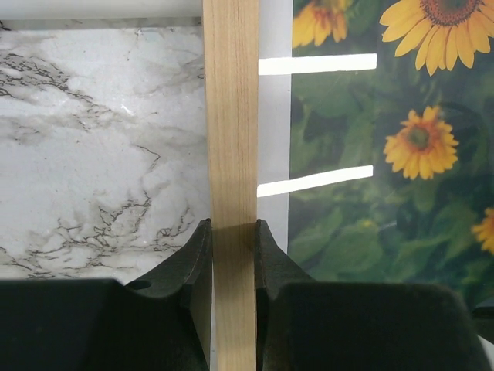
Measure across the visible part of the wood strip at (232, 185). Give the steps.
True size ≈ 2.1 cm
Edge pixels: (210, 185), (256, 185)
Size in pixels = 256 − 210 = 46 px
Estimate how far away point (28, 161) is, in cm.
16.9
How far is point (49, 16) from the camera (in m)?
0.152
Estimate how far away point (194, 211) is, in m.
0.188
